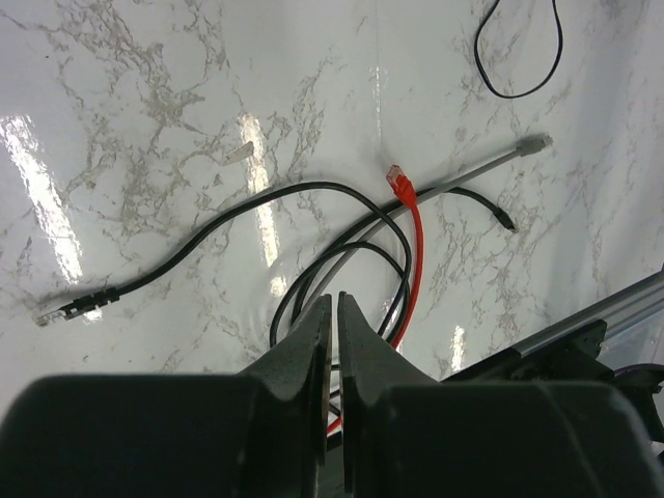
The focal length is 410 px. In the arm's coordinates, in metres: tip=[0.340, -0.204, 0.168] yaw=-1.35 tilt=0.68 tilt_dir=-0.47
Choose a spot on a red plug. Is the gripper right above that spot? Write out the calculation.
Red plug: at (405, 191)
Where the gripper would land: (231, 203)
Offset right in the picture ≈ 0.124 m
Offset up in the picture ≈ 0.000 m
Picture right, in the arm's axes = (cos(yaw), sin(yaw)) = (cos(-1.35), sin(-1.35)) = (0.219, -0.976)
Picture up, in the arm's axes = (-sin(yaw), cos(yaw)) = (0.976, 0.219)
Move = offset right · picture right + offset up · picture up = 0.124 · (0.219, -0.976) + 0.000 · (0.976, 0.219) = (0.027, -0.121) m
Goal = tip + move = (0.340, -0.204) + (0.027, -0.121) = (0.367, -0.325) m
Distance to move = √(0.027² + (-0.121)²) = 0.124 m
Lined up (within 0.02 m)? 0.124 ≥ 0.02, so no
